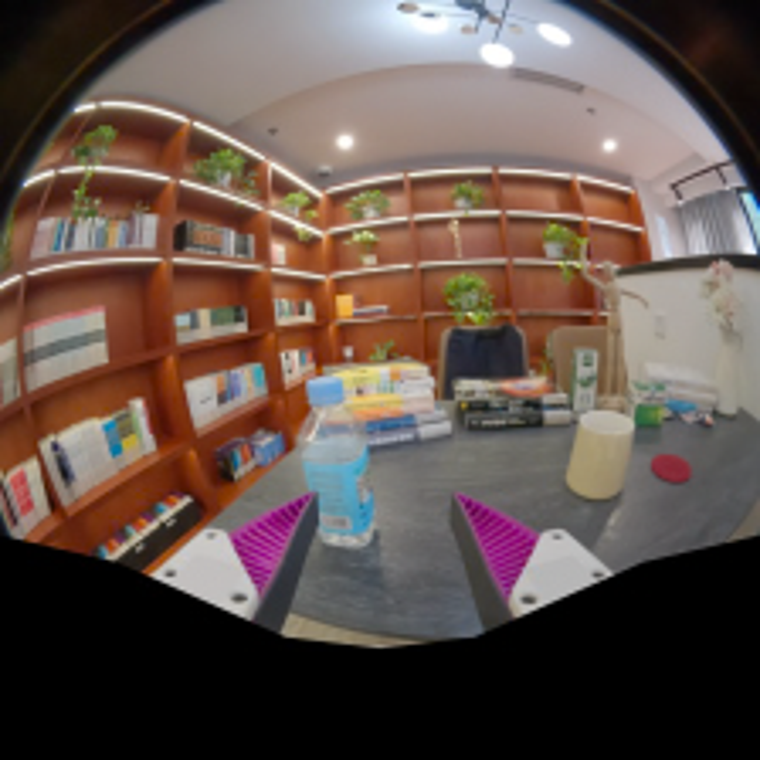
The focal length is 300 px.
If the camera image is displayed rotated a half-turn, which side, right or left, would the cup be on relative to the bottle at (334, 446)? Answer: Left.
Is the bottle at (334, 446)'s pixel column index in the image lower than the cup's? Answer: Yes.
